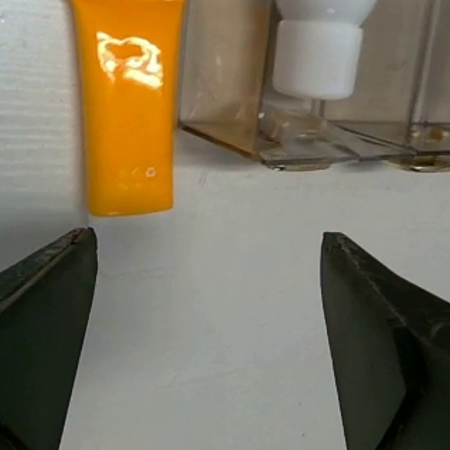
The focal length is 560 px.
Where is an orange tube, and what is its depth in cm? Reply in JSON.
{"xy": [128, 23], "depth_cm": 20.9}
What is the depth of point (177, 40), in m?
0.22
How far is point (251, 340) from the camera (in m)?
0.30
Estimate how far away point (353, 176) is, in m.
0.31
